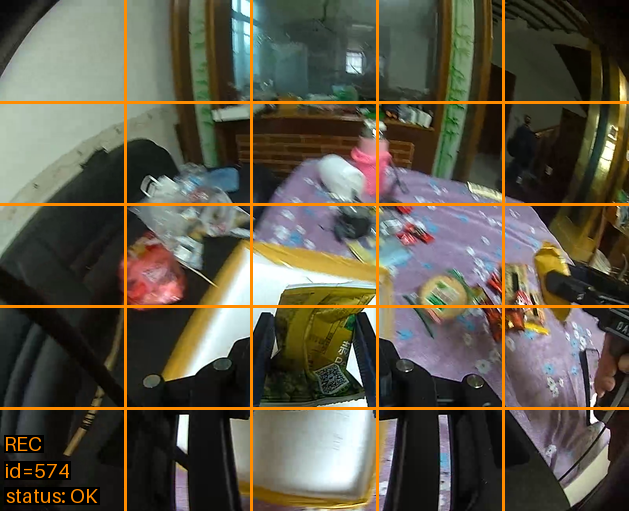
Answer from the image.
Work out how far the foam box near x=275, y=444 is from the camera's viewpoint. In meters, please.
0.199
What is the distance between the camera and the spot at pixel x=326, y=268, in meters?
0.369
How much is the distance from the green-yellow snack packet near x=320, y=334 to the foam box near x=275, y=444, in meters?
0.195
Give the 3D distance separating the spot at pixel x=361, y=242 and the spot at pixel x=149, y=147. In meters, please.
1.198
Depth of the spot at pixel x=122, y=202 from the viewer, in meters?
0.790
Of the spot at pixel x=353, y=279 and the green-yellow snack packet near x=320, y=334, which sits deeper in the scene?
spot at pixel x=353, y=279
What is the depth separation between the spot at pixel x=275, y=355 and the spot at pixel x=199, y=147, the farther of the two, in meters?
1.271
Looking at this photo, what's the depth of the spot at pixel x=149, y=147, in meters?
0.951
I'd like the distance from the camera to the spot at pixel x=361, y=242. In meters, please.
0.444
